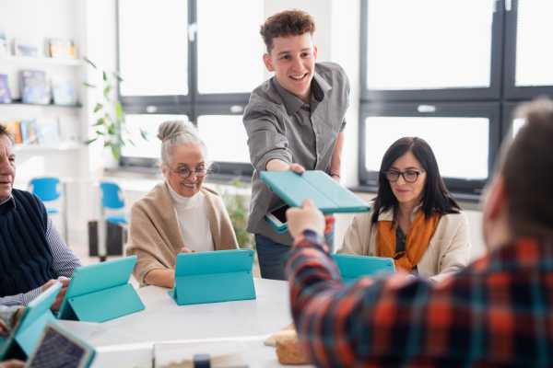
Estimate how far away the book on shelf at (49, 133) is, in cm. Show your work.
Edges: (48, 117), (48, 144)
True size ≈ 27.6 cm
Size in the image = 144 - 117 = 27 px
Focal length ≈ 540 px
Distance from the camera = focal length * true size / size in the image = 540 * 27.6 / 27 = 552.0 cm
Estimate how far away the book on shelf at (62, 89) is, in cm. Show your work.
Edges: (63, 77), (63, 105)
True size ≈ 28.3 cm
Size in the image = 105 - 77 = 28 px
Distance from the camera = focal length * true size / size in the image = 540 * 28.3 / 28 = 545.8 cm
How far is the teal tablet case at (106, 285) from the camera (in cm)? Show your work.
Edges: (57, 316), (140, 298)
True size ≈ 25.1 cm
Size in the image = sqrt((140 - 57)^2 + (316 - 298)^2) = 85 px
Distance from the camera = focal length * true size / size in the image = 540 * 25.1 / 85 = 159.5 cm
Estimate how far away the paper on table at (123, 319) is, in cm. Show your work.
Edges: (102, 326), (147, 313)
True size ≈ 13.9 cm
Size in the image = sqrt((147 - 102)^2 + (326 - 313)^2) = 47 px
Distance from the camera = focal length * true size / size in the image = 540 * 13.9 / 47 = 159.7 cm
